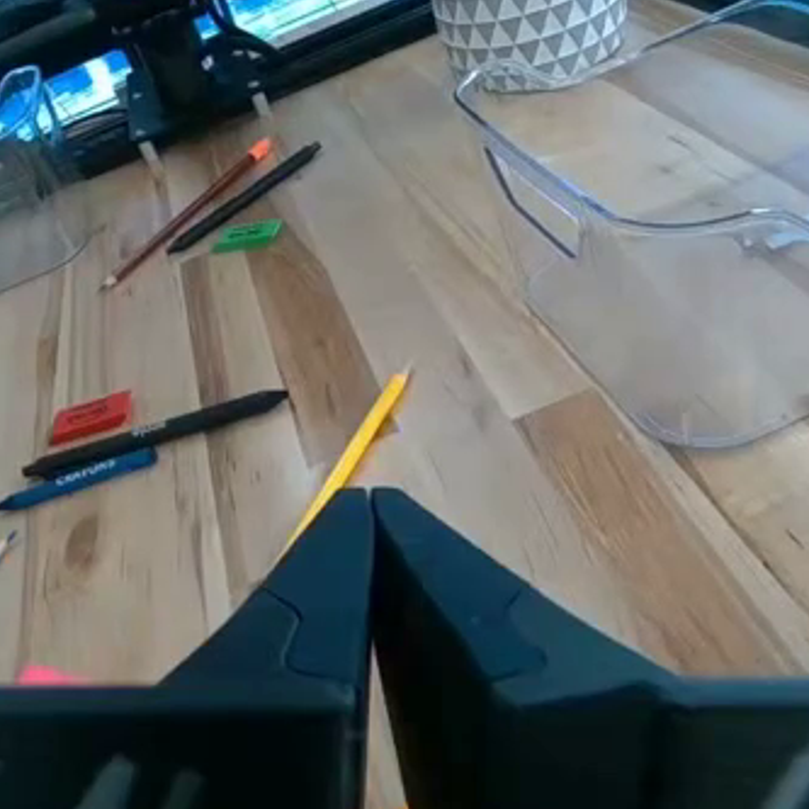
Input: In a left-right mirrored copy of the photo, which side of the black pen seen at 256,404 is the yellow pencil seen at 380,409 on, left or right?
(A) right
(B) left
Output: (B) left
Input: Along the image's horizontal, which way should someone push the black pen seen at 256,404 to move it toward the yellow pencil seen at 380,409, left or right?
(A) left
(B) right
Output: (B) right
